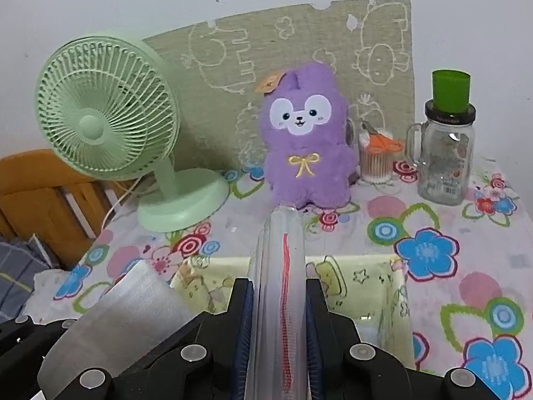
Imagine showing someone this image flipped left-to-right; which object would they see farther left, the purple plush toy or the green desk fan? the purple plush toy
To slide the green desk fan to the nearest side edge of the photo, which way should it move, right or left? left
